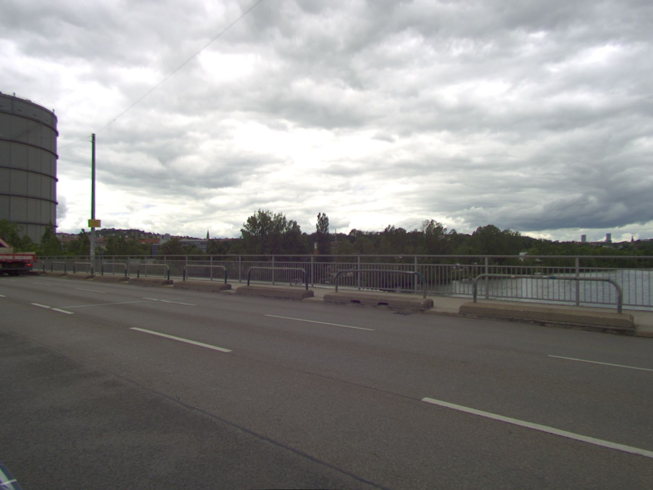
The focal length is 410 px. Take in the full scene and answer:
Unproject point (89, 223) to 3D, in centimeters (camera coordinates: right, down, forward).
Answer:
(-1873, -160, 3100)

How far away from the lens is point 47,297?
12.7 m

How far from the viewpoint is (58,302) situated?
1151 centimetres

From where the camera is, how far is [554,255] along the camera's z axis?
11.6 metres

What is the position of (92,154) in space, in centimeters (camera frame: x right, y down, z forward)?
(-1881, -702, 3142)

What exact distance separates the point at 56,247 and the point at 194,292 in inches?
2392

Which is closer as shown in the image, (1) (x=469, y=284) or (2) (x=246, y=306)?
(2) (x=246, y=306)

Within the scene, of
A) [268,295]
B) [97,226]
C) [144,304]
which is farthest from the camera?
[97,226]

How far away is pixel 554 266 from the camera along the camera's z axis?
1163cm

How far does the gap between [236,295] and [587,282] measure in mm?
10520

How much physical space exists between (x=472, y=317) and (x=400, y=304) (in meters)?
1.94

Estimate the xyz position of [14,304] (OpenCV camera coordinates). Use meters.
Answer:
(-8.67, 1.60, 10.75)

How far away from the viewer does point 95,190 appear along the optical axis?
104 ft

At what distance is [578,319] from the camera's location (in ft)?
28.5

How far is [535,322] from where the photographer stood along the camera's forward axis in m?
9.04

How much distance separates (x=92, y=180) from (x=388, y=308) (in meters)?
29.4

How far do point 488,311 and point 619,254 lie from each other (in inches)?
154

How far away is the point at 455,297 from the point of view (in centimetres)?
1258

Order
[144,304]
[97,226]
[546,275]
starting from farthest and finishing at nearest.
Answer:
[97,226], [144,304], [546,275]

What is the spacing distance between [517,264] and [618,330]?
4030 millimetres

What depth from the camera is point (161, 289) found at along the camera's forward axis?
54.6 feet

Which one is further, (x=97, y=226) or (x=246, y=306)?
(x=97, y=226)

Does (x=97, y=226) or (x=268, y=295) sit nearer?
(x=268, y=295)
